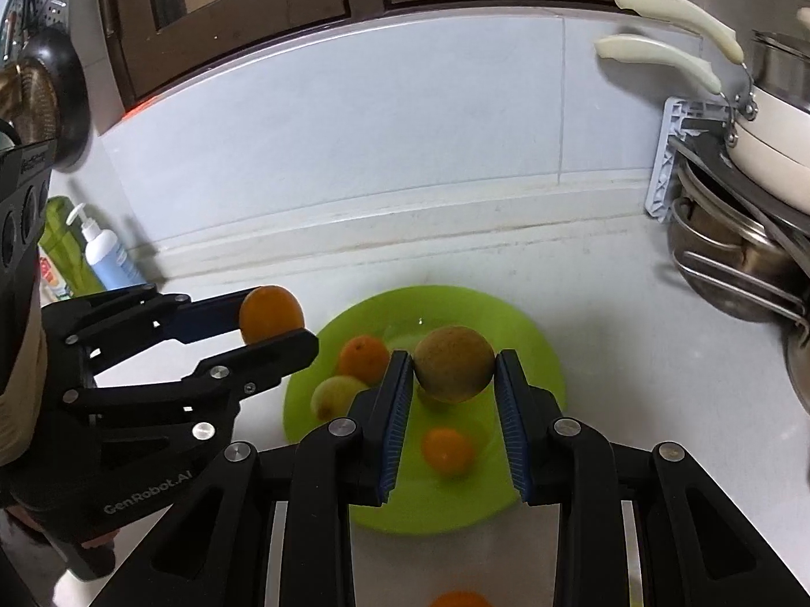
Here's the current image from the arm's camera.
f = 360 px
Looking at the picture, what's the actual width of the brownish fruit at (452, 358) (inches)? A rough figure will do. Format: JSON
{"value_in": 1}
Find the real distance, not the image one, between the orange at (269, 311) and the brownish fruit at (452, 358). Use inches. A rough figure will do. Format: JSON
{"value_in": 3}
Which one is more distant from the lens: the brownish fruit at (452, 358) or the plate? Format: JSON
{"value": "plate"}
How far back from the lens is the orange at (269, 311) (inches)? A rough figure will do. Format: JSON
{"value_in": 5}
